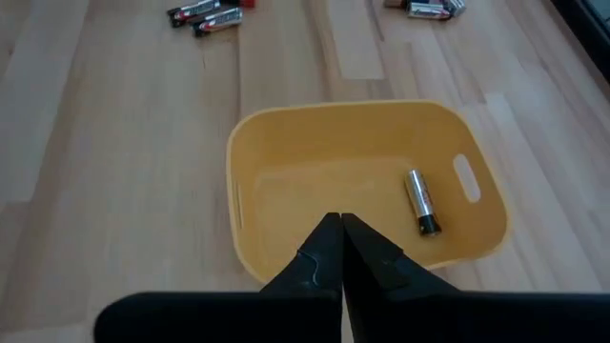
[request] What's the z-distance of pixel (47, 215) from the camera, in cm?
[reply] 20.1 cm.
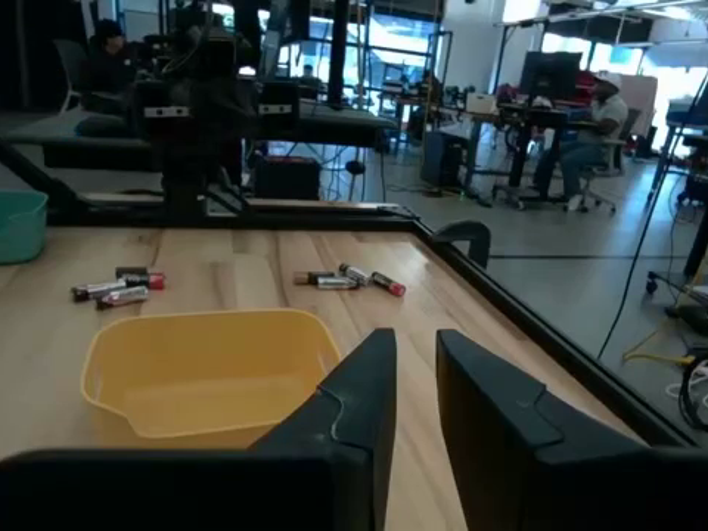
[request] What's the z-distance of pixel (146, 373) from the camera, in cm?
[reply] 36.2 cm.
